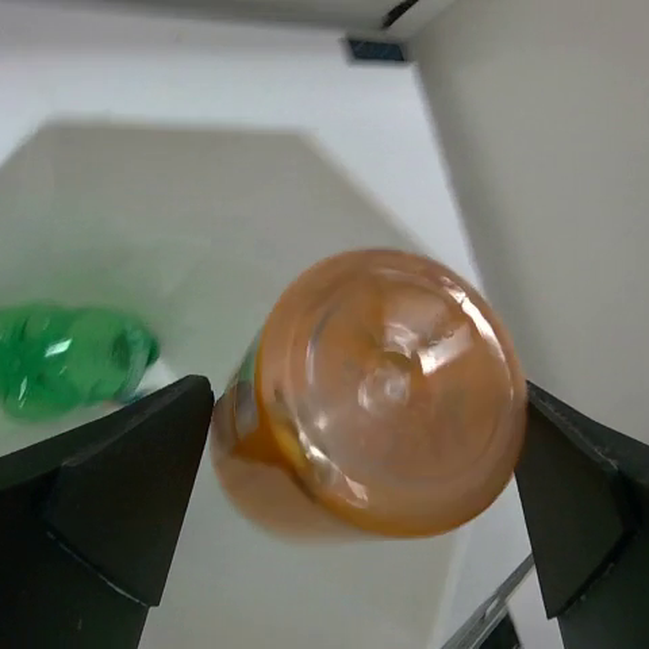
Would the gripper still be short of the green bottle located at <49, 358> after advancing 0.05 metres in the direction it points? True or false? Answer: true
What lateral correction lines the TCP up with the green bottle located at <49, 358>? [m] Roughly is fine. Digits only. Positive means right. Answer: -0.16
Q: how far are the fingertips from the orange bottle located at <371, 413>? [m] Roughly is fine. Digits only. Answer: 0.04
